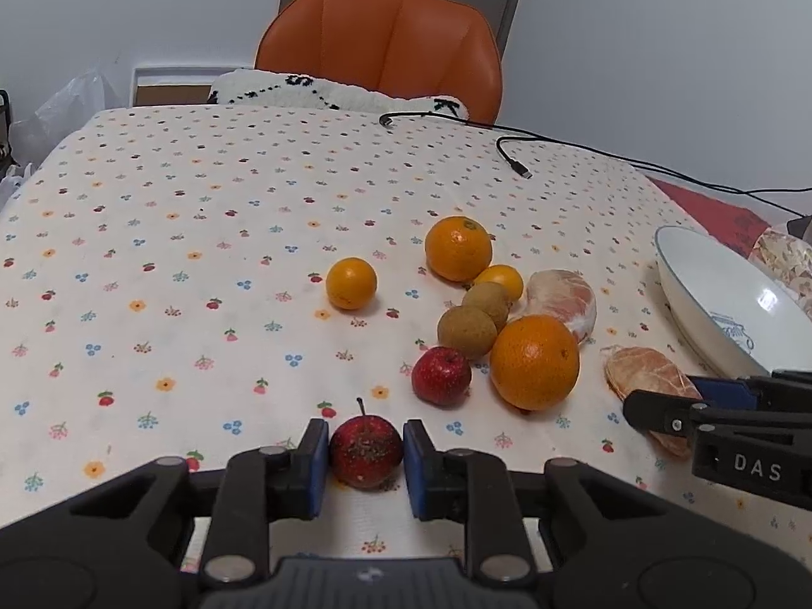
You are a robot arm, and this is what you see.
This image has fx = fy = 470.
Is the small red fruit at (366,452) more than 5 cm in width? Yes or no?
No.
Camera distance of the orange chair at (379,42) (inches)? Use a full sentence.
The estimated depth of the orange chair at (379,42) from the camera is 32.9 in.
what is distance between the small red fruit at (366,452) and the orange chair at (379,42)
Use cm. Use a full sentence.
distance from the small red fruit at (366,452) to the orange chair at (379,42) is roughly 91.7 cm
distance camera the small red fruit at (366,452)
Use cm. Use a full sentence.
From the lens, the small red fruit at (366,452) is about 14.4 cm away.
